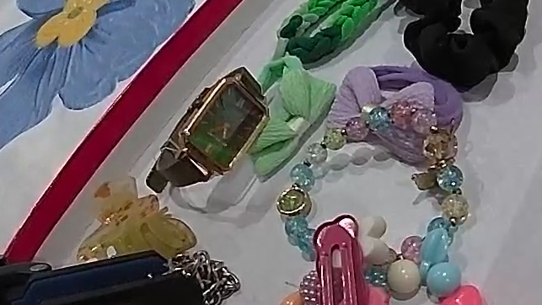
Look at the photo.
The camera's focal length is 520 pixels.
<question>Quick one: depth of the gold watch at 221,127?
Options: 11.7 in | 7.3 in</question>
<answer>7.3 in</answer>
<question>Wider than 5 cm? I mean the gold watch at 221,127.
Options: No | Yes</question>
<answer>No</answer>
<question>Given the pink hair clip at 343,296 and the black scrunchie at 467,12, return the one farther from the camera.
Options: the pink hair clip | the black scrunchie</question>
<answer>the black scrunchie</answer>
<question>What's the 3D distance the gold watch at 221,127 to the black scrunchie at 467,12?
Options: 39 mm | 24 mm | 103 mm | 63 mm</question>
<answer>103 mm</answer>
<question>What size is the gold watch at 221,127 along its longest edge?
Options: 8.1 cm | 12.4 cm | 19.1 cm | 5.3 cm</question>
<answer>5.3 cm</answer>
